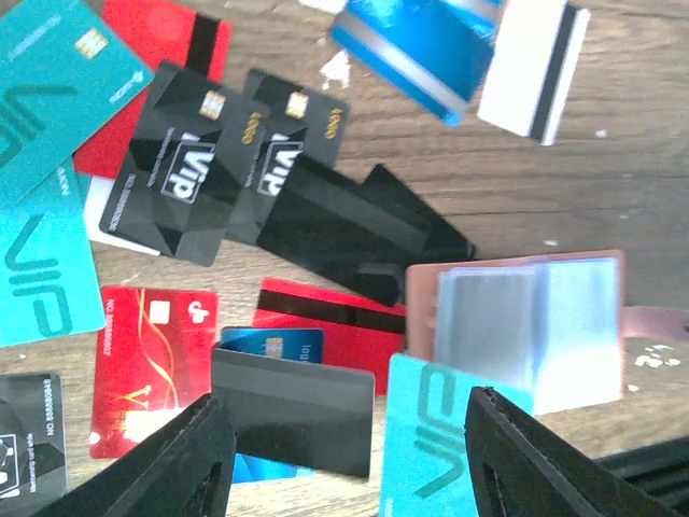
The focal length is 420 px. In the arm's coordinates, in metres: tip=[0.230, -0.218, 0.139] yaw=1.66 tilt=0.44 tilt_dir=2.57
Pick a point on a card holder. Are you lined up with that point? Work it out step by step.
Card holder: pixel (517, 323)
Where the gripper would land: (280, 307)
Offset right in the image ≈ 0.139 m
Offset up in the image ≈ -0.016 m
Image right, in the arm's axes = (cos(yaw), sin(yaw)) = (cos(1.66), sin(1.66)) = (-0.089, 0.996)
Image up, in the arm's axes = (-sin(yaw), cos(yaw)) = (-0.996, -0.089)
Move = offset right × image right + offset up × image up = 0.139 × (-0.089, 0.996) + (-0.016) × (-0.996, -0.089) = (0.004, 0.140) m
Target = tip + move = (0.230, -0.218) + (0.004, 0.140) = (0.234, -0.078) m
Distance to move = √(0.004² + 0.140²) = 0.140 m
Lined up (within 0.02 m)? 0.140 ≥ 0.02, so no
